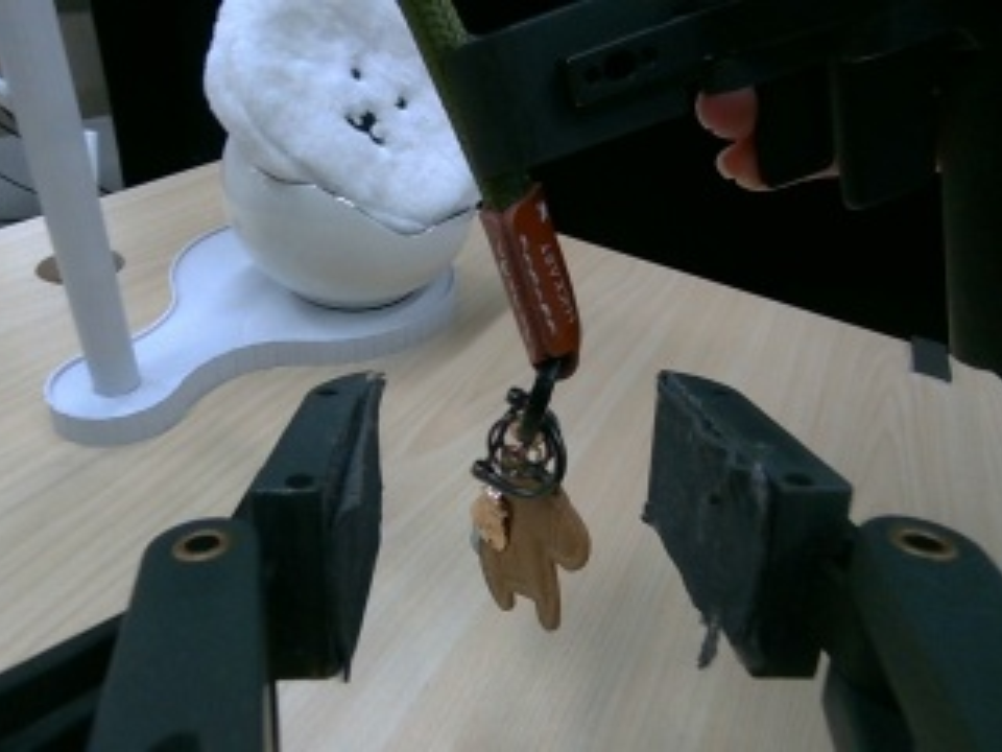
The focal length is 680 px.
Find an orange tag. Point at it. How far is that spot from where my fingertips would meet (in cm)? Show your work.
Where the fingertips would meet: at (520, 421), depth ≈ 11.4 cm
Orange tag: at (533, 283), depth ≈ 13.5 cm
Forward = object depth - fingertip depth = 13.5 - 11.4 = 2.1 cm
Right of the fingertips ≈ 0.4 cm
Down from the fingertips ≈ -2.6 cm
Distance = √(forward² + right² + down²) = √(2.1² + 0.4² + (-2.6)²) = 3.4 cm
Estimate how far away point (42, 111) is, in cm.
22.6
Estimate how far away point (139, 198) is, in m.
0.489
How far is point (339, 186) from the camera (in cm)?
31.0
